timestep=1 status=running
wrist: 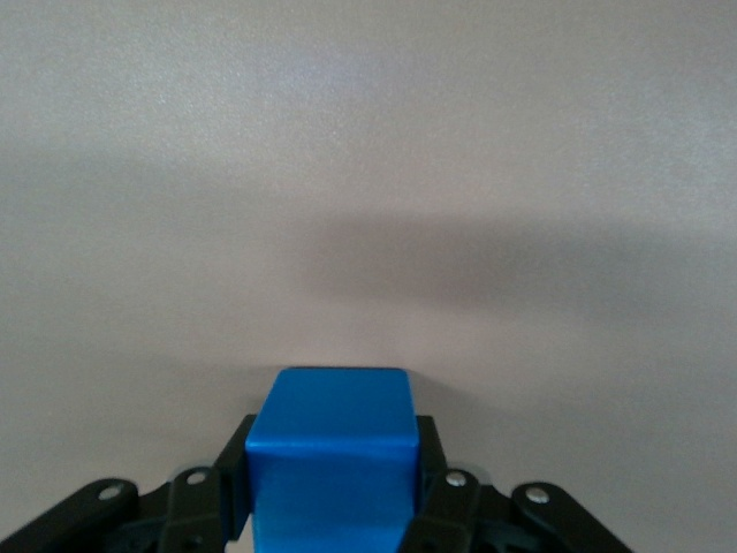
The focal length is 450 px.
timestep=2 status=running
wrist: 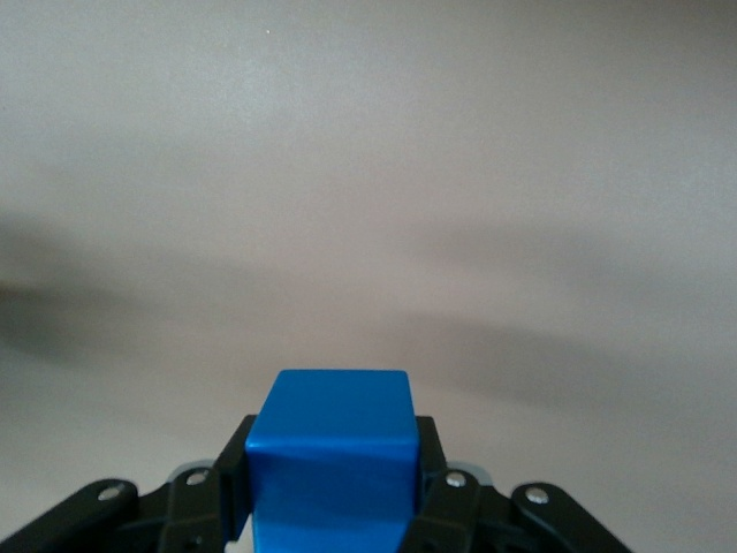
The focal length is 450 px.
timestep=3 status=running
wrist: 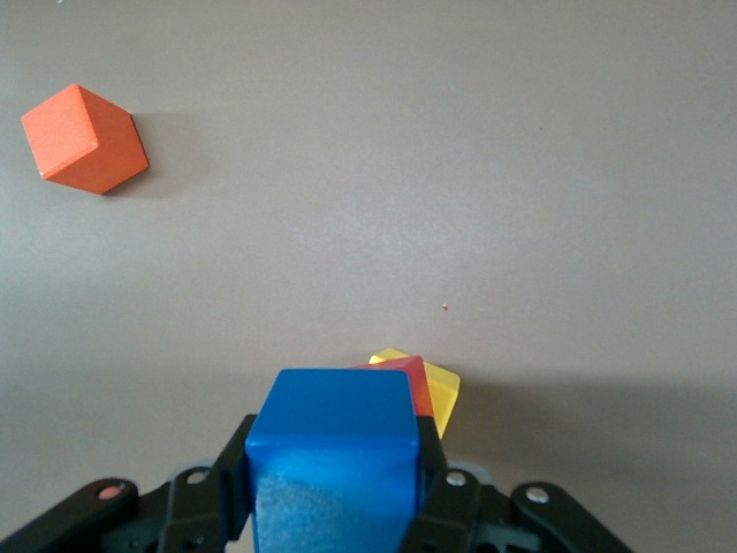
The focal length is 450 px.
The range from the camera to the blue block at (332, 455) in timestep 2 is 5 inches.
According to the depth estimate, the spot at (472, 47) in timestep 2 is 12 inches from the camera.
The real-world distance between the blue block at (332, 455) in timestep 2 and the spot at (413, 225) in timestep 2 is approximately 9 inches.
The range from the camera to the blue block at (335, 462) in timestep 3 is 5 inches.
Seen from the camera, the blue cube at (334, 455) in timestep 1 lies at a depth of 5 inches.
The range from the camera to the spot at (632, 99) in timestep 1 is 6 inches.
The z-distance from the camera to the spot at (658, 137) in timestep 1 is 6 inches.
